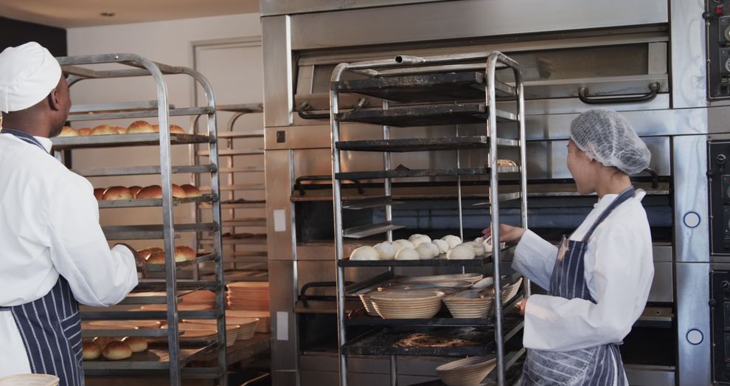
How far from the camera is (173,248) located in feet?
10.5

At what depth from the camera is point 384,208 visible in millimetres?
4061

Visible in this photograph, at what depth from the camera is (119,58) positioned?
3.08 metres

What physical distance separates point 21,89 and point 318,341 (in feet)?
7.35

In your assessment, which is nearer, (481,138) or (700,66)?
(481,138)

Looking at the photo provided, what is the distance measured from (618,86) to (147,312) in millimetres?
2241

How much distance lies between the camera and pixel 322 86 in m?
3.91

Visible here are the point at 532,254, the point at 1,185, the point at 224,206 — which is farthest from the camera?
the point at 224,206

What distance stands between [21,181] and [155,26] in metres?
4.90

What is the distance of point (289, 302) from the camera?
3896 mm

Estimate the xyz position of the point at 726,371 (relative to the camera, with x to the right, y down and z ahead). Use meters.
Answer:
(1.52, 0.75, 3.36)

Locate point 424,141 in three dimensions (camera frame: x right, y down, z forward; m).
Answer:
(0.19, -0.17, 2.55)

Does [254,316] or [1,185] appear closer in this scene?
[1,185]

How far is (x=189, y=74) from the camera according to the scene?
358cm

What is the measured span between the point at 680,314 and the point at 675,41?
1.16m

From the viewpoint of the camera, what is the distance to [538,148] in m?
3.63

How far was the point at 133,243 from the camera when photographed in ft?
21.7

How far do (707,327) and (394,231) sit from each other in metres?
1.50

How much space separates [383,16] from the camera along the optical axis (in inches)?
148

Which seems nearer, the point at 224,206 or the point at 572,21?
the point at 572,21

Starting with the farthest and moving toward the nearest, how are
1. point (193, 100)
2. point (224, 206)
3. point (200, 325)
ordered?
1. point (193, 100)
2. point (224, 206)
3. point (200, 325)

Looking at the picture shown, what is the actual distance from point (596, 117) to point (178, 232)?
1881 mm

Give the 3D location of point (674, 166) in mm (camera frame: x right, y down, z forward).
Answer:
(1323, -114, 3416)
